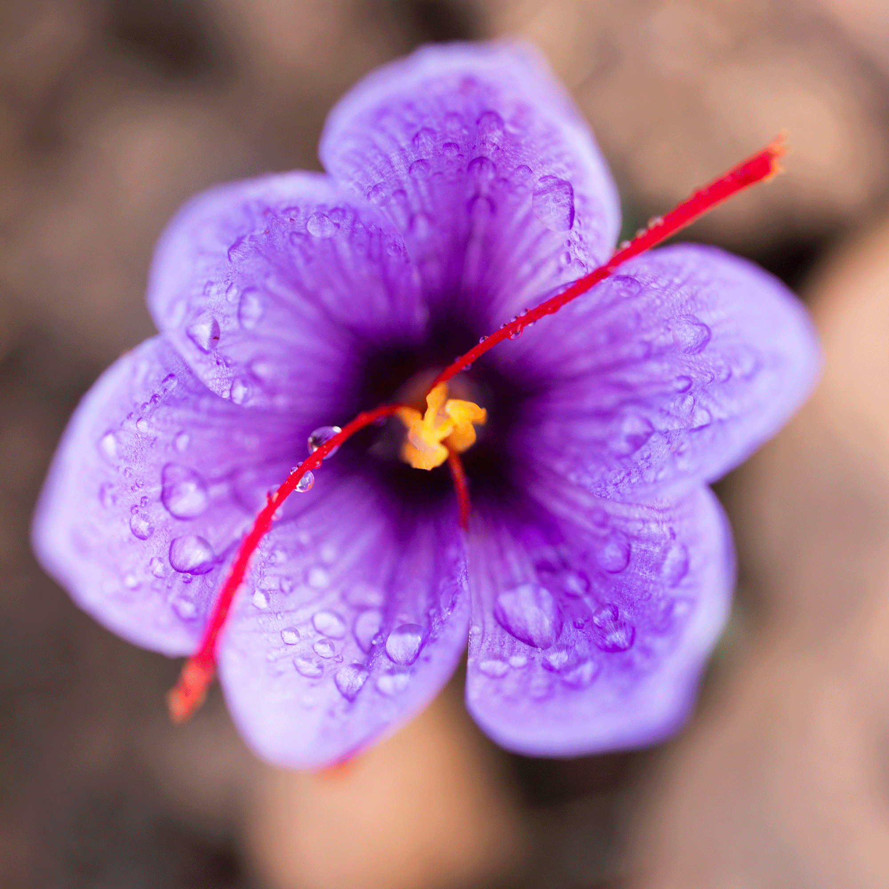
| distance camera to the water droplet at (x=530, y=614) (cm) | 8.2 |
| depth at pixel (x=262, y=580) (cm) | 8.2 |
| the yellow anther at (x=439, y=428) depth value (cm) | 8.3 |
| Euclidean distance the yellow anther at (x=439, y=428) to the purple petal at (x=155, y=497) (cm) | 1.7 |
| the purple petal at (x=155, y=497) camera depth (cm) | 8.0 |
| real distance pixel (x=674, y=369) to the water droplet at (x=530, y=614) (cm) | 1.7 |
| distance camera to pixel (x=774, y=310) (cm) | 7.6 |
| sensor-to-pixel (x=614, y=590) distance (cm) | 8.0 |
